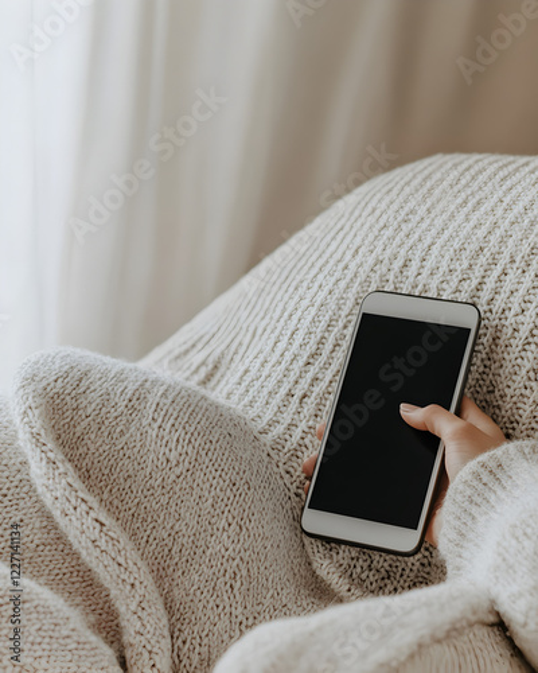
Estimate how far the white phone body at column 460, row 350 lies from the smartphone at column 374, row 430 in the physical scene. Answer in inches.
2.5 in
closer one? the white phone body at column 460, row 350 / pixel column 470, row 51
The white phone body at column 460, row 350
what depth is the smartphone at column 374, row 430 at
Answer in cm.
70.8 cm
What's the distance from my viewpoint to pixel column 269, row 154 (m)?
1.023 m
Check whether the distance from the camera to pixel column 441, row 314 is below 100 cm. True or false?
True
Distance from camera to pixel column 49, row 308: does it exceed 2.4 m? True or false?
False
